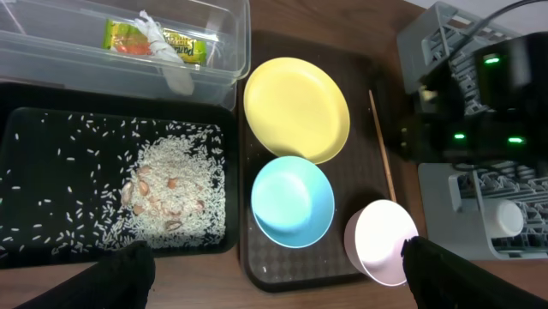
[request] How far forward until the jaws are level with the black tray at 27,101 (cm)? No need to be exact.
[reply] around 24 cm
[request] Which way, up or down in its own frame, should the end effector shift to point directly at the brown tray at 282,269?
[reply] down
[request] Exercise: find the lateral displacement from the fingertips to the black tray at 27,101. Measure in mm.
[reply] left by 283 mm
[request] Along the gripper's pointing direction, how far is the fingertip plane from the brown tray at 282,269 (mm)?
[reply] around 201 mm
